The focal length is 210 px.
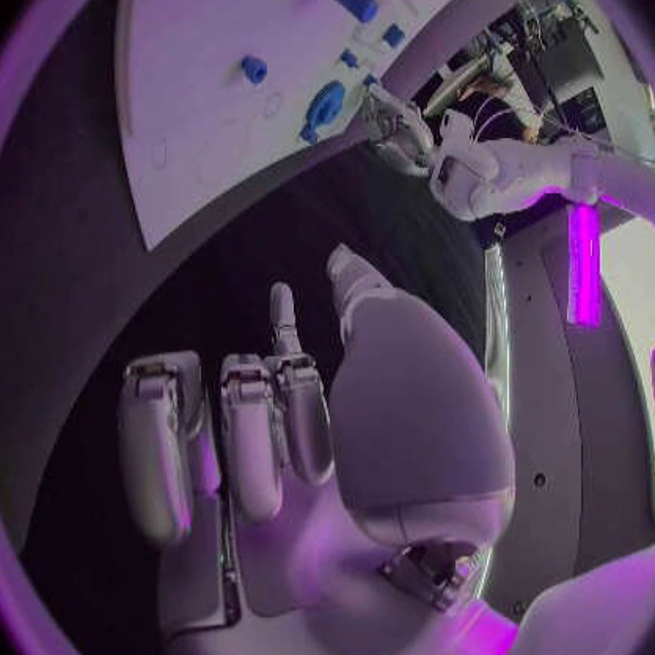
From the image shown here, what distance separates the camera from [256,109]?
0.149 meters

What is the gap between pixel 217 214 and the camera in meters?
0.259

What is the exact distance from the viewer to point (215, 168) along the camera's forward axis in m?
0.169

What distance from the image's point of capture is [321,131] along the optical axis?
293mm

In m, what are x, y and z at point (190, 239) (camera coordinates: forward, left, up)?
(0.235, 0.179, 0.093)

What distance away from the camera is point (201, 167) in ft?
0.491

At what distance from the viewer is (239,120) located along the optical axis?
14.3 cm

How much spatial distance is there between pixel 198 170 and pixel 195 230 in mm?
102

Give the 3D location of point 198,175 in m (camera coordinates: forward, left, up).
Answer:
(0.154, 0.118, 0.111)

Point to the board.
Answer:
[201, 98]

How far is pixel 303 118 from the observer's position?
0.224 m

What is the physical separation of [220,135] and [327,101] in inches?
5.74

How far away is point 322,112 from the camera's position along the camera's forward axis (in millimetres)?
220
